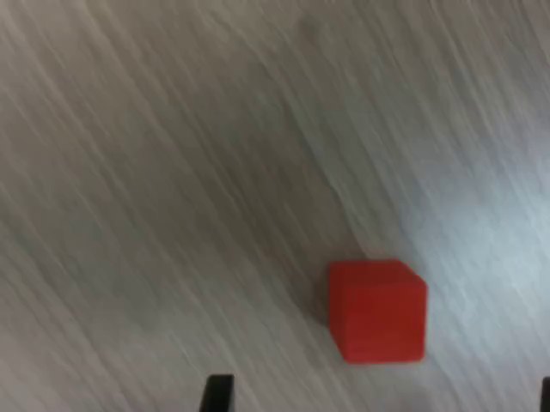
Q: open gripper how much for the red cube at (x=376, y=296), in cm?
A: About 3.3 centimeters.
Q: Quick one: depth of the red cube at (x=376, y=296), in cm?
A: That's 15.8 centimeters.
